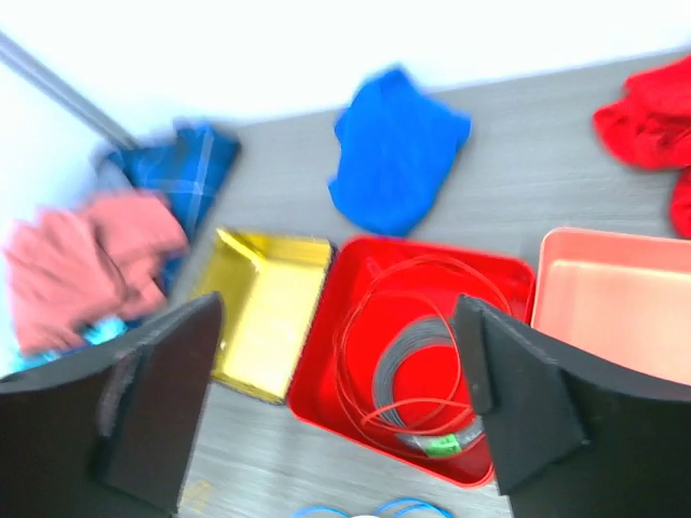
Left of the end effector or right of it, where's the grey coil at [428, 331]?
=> Confirmed: right.
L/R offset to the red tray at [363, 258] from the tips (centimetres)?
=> I'd say 2 cm right.
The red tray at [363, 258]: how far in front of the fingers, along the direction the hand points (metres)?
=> 0.21 m ahead.
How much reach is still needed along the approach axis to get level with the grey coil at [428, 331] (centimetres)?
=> About 13 cm.
